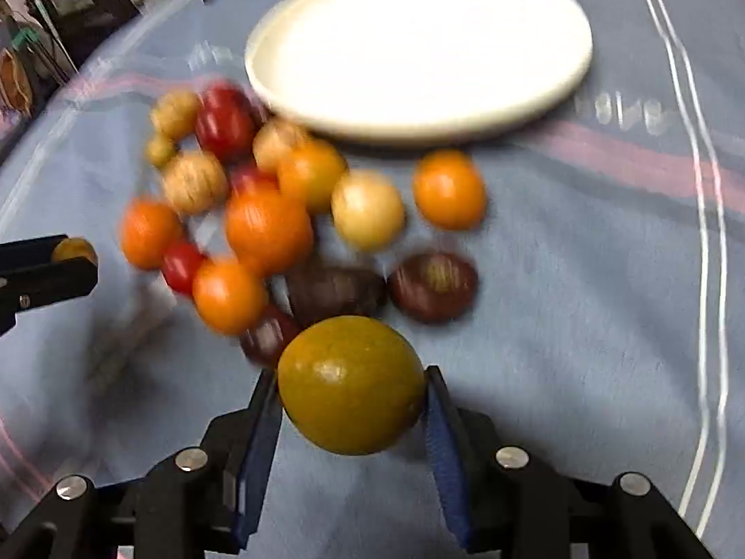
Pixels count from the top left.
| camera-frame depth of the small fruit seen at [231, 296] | 20.4 cm |
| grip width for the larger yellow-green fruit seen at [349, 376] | 3.8 cm |
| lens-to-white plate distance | 28.6 cm |
